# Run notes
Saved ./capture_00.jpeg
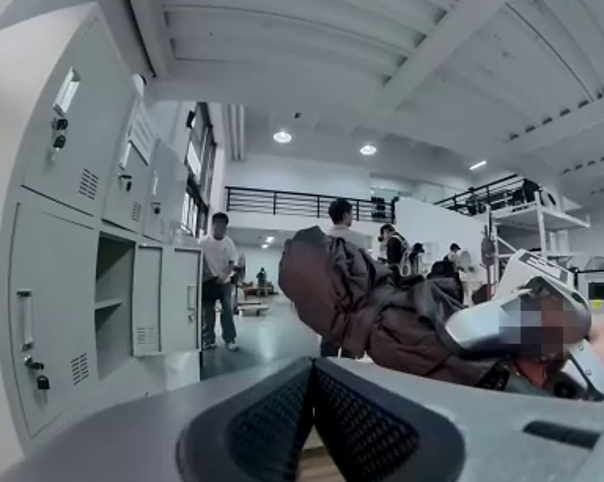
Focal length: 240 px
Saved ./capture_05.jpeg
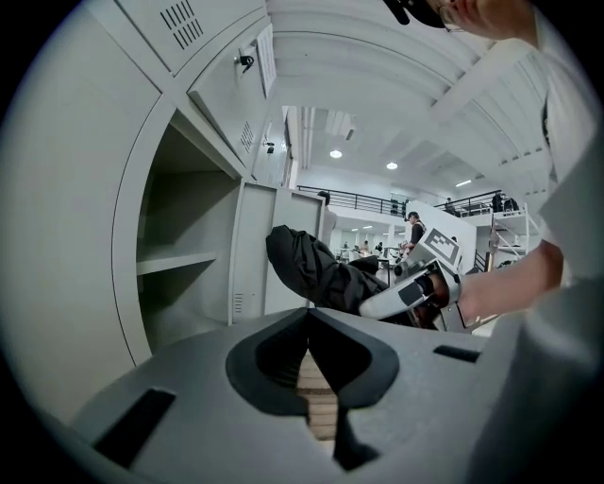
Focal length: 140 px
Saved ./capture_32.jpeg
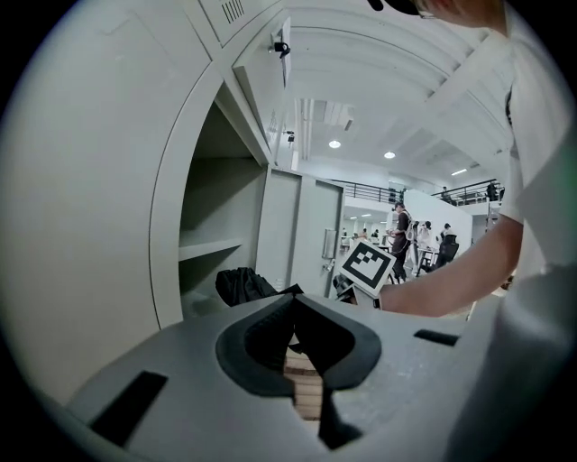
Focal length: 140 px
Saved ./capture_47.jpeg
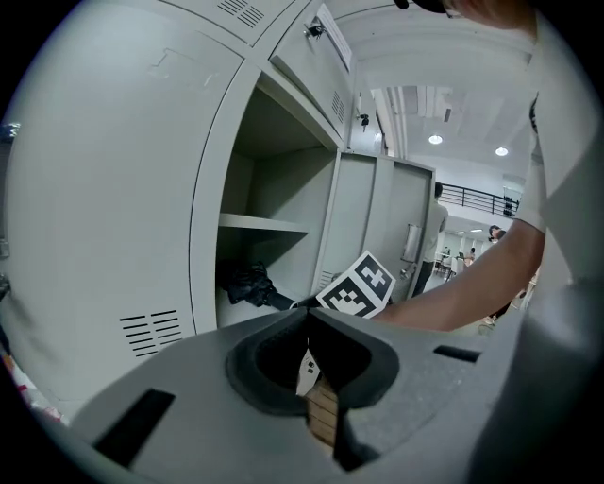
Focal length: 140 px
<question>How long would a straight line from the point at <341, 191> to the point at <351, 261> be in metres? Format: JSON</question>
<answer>{"answer_m": 0.18}</answer>
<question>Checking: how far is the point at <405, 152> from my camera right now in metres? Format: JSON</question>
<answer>{"answer_m": 4.28}</answer>
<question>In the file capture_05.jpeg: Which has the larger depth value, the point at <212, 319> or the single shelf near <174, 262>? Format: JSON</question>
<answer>{"answer": "point at <212, 319>"}</answer>
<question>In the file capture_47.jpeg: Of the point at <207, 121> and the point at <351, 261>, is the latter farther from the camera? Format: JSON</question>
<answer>{"answer": true}</answer>
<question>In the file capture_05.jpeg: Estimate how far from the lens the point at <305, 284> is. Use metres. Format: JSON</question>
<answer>{"answer_m": 0.18}</answer>
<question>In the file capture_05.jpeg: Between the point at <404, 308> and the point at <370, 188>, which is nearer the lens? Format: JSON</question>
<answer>{"answer": "point at <404, 308>"}</answer>
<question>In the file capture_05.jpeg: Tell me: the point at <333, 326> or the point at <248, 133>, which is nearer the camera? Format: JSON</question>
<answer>{"answer": "point at <333, 326>"}</answer>
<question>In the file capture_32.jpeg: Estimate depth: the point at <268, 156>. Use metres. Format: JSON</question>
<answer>{"answer_m": 0.32}</answer>
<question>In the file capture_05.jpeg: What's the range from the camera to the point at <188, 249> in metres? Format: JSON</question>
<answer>{"answer_m": 0.36}</answer>
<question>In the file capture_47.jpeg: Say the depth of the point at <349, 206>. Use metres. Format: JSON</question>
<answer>{"answer_m": 0.33}</answer>
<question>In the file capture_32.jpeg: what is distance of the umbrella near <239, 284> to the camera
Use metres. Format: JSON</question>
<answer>{"answer_m": 0.21}</answer>
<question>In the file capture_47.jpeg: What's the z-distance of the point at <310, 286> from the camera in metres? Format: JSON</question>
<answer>{"answer_m": 0.38}</answer>
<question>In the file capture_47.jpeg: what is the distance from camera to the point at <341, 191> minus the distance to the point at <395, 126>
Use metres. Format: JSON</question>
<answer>{"answer_m": -2.93}</answer>
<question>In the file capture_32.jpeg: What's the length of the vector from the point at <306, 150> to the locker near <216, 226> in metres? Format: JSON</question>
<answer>{"answer_m": 6.22}</answer>
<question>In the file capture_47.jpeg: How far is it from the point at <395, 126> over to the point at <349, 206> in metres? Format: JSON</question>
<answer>{"answer_m": 5.30}</answer>
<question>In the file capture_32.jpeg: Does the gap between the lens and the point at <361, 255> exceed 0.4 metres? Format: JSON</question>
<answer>{"answer": false}</answer>
